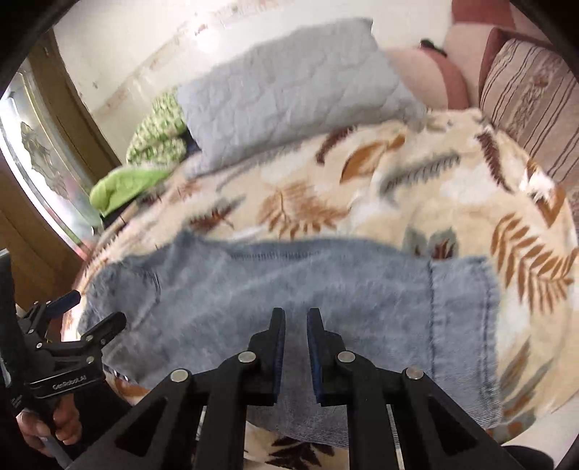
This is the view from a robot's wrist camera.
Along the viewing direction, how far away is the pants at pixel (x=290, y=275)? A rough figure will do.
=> Around 22 centimeters.
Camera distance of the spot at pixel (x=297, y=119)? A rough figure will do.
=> Around 44 centimeters.
